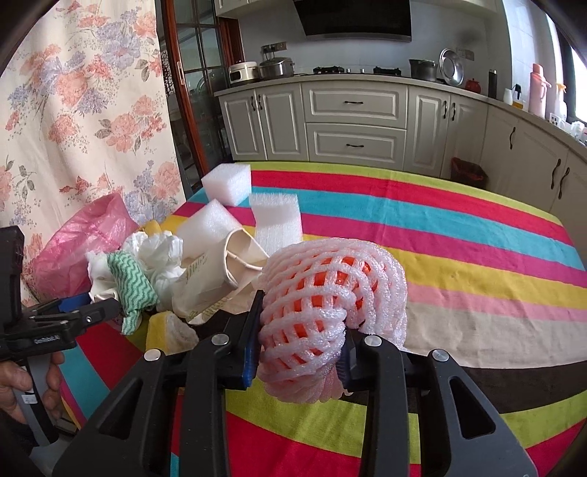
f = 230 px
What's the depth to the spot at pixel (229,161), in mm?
2095 mm.
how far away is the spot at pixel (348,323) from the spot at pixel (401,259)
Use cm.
17 cm.
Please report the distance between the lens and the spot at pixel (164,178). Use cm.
61 cm.
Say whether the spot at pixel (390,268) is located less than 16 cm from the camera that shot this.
Yes.
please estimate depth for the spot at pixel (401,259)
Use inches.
9 in.
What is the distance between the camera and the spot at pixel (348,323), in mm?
90 mm.
